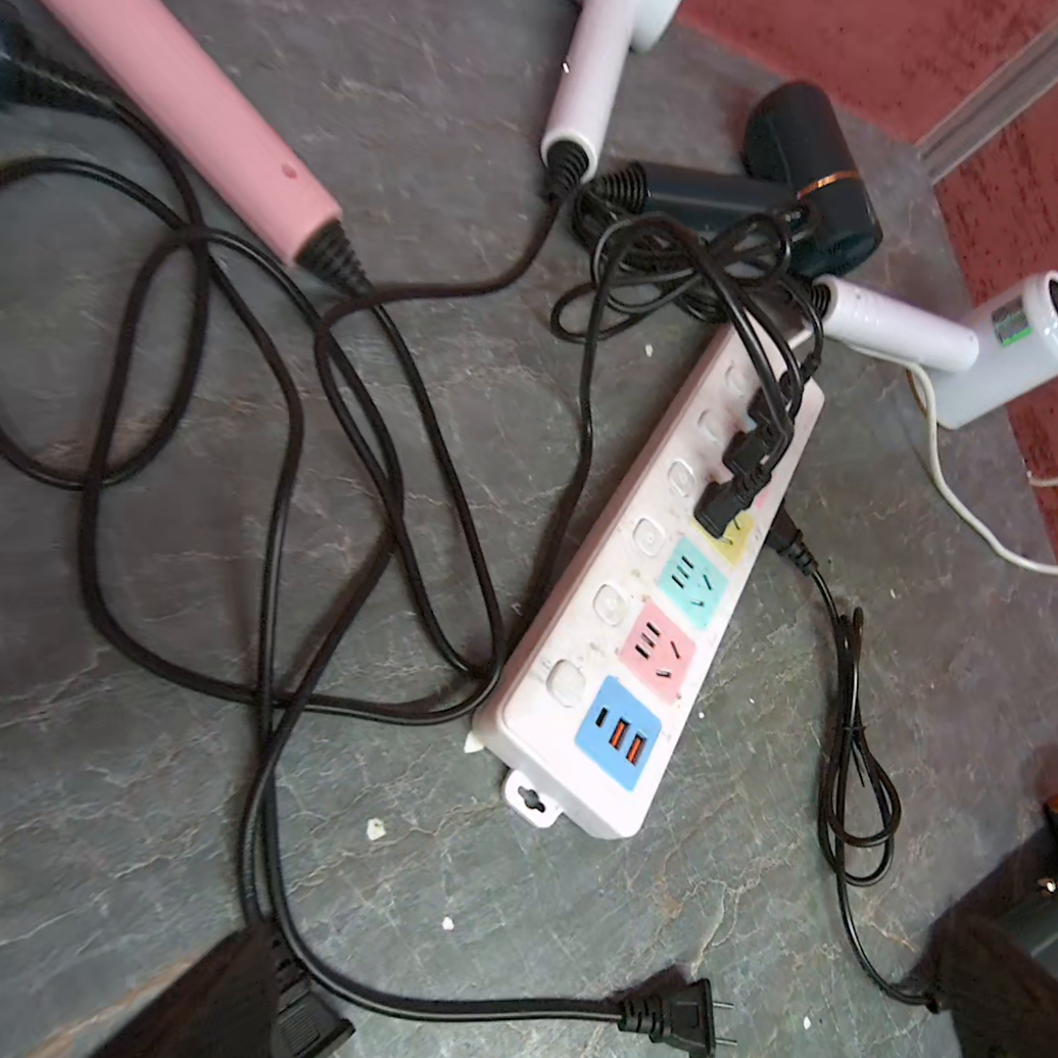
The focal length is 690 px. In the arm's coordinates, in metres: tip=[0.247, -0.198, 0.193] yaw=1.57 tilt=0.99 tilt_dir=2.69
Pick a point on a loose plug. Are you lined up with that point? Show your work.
Loose plug: pixel (676, 1011)
Going straight down, the gripper lands at: (313, 902)
Gap right in the picture ≈ 0.147 m
Gap up in the picture ≈ -0.042 m
Picture right, in the arm's axes = (cos(yaw), sin(yaw)) = (cos(1.57), sin(1.57)) = (0.001, 1.000)
Picture up, in the arm's axes = (-sin(yaw), cos(yaw)) = (-1.000, 0.001)
Move = gap right × picture right + gap up × picture up = 0.147 × (0.001, 1.000) + (-0.042) × (-1.000, 0.001) = (0.042, 0.147) m
Target = tip + move = (0.247, -0.198) + (0.042, 0.147) = (0.289, -0.051) m
Distance to move = √(0.042² + 0.147²) = 0.153 m
Lined up (within 0.02 m)? 0.153 ≥ 0.02, so no
